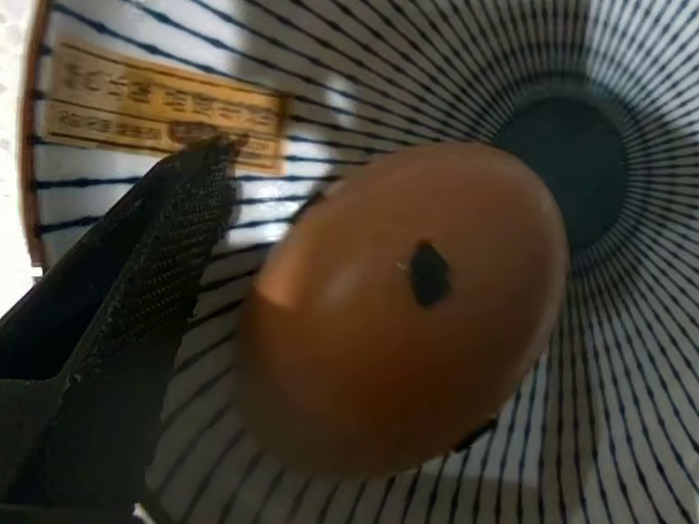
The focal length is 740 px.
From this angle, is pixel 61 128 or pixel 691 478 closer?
pixel 61 128

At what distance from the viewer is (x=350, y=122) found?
0.436 feet

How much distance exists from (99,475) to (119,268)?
24 millimetres

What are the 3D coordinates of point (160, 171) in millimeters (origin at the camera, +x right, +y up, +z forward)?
(-27, 13, 111)

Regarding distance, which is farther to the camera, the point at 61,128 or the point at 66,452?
the point at 61,128

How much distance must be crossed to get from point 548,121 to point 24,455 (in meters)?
0.11

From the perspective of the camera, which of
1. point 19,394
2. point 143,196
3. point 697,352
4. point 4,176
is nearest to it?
point 19,394

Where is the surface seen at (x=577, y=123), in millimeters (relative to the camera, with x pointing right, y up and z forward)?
(46, 28, 144)

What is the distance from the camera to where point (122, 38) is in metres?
0.11

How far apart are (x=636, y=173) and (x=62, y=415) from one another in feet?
0.38

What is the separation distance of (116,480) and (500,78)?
0.10 meters

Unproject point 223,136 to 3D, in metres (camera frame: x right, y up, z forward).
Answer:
(-0.020, 0.021, 0.123)

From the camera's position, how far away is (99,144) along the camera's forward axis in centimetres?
11.2

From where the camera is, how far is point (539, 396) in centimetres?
14.6

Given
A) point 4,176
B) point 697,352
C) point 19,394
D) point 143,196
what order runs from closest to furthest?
1. point 19,394
2. point 143,196
3. point 4,176
4. point 697,352

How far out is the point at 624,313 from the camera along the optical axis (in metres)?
0.15

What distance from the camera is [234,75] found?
12.1 centimetres

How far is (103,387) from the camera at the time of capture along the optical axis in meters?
0.09

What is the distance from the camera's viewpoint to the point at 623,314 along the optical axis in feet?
0.49

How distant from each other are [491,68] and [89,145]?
0.07 m

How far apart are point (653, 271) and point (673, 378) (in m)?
0.02

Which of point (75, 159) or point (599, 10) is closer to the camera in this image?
point (75, 159)

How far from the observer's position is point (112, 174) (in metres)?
0.12
